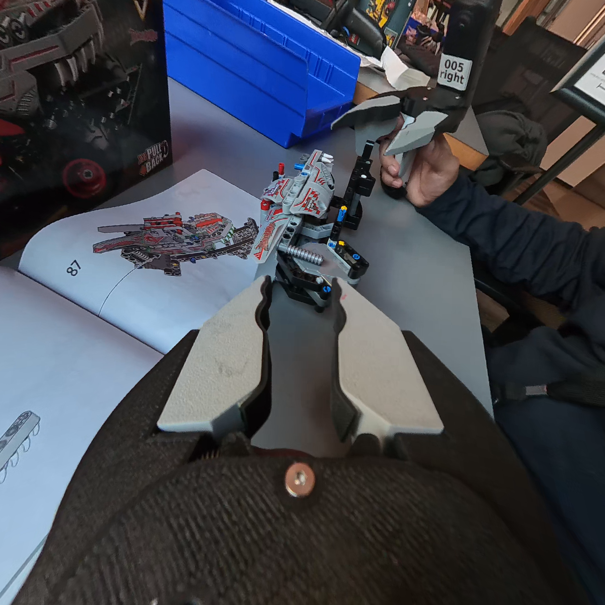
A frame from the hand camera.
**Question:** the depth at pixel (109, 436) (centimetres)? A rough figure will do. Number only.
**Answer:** 6

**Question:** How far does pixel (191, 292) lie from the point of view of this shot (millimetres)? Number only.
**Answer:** 173

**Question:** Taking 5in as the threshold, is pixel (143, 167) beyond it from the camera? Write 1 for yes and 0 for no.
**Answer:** 1

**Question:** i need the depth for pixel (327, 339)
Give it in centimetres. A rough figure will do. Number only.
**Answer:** 21

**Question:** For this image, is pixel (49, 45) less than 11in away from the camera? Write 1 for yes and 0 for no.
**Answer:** 1

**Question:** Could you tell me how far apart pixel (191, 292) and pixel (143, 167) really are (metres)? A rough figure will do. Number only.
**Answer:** 0.14

